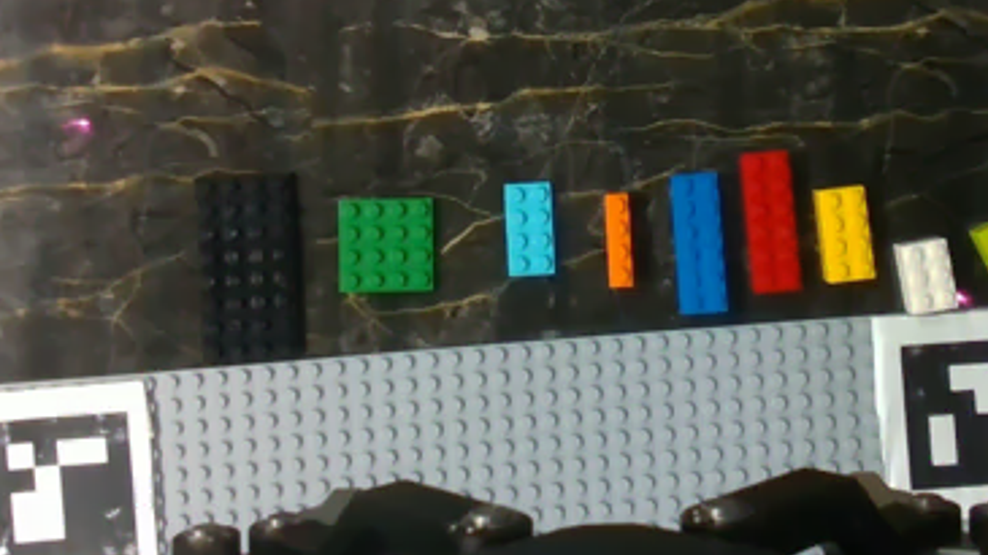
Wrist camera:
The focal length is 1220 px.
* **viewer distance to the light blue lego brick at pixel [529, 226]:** 42.0 centimeters
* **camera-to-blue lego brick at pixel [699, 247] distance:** 41.6 centimeters
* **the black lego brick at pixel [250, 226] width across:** 3.4 centimeters
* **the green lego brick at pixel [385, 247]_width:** 3.2 centimeters
